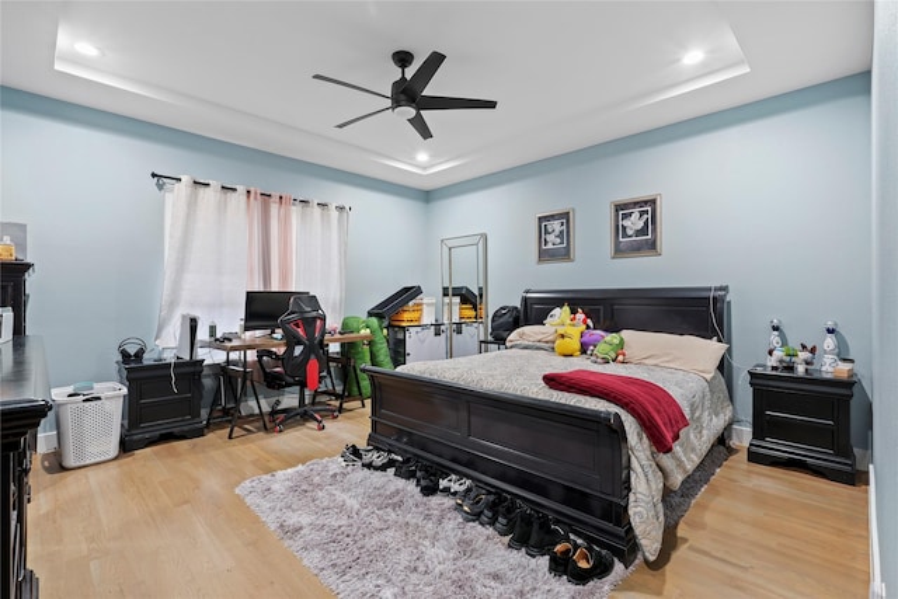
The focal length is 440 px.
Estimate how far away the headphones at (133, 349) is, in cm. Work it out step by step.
Edge pixels: (117, 349), (146, 349)
Physical size parallel to the image plane ≈ 25.0 cm
Apparent size = 146 - 117 = 29 px
Distance from the camera = focal length * physical size / apparent size = 440 * 25.0 / 29 = 379.3 cm
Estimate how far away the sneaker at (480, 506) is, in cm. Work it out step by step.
Edge pixels: (463, 518), (496, 497)
Physical size parallel to the image plane ≈ 21.2 cm
Apparent size = sqrt((496 - 463)^2 + (518 - 497)^2) = 39 px
Distance from the camera = focal length * physical size / apparent size = 440 * 21.2 / 39 = 239.2 cm
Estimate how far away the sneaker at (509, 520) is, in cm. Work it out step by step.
Edge pixels: (513, 499), (501, 536)
Physical size parallel to the image plane ≈ 19.5 cm
Apparent size = sqrt((513 - 501)^2 + (536 - 499)^2) = 39 px
Distance from the camera = focal length * physical size / apparent size = 440 * 19.5 / 39 = 220.0 cm
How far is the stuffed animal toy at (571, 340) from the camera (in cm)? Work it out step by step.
Edge pixels: (569, 324), (569, 356)
Physical size parallel to the image plane ≈ 28.1 cm
Apparent size = 356 - 324 = 32 px
Distance from the camera = focal length * physical size / apparent size = 440 * 28.1 / 32 = 386.4 cm
